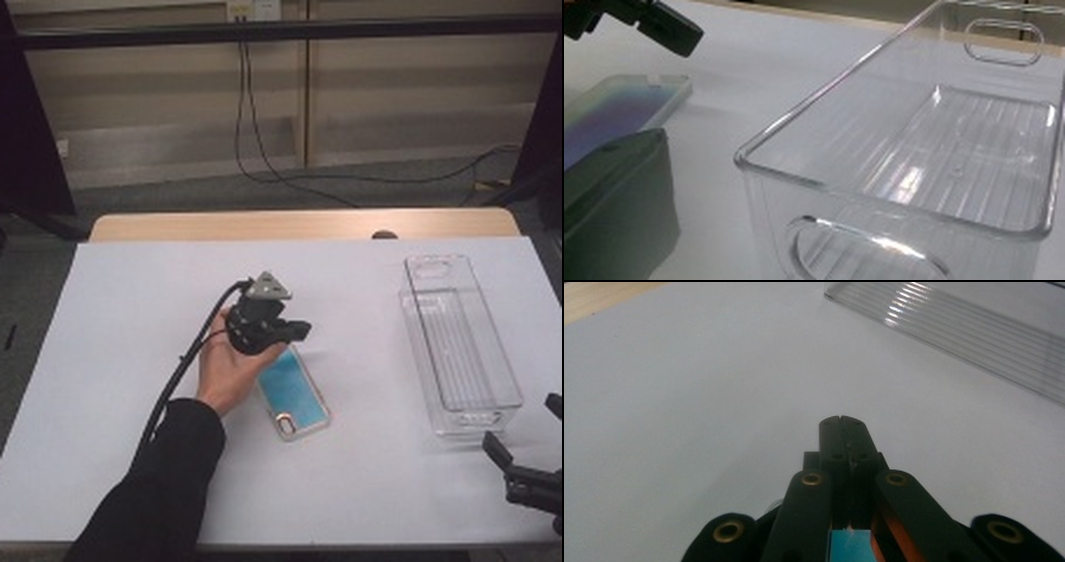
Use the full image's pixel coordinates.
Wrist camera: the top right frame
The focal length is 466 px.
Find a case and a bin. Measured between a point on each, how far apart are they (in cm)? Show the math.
Case: at (590, 123), depth ≈ 33.0 cm
Bin: at (918, 167), depth ≈ 28.1 cm
Offset in the image plane ≈ 22.8 cm
Depth offset = 33.0 − 28.1 = 4.9 cm
Straight-line distance = √(offset in the image plane² + depth offset²) = √(22.8² + 4.9²) = 23.3 cm
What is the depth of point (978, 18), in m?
0.345
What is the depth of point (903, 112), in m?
0.310
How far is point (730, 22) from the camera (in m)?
0.554
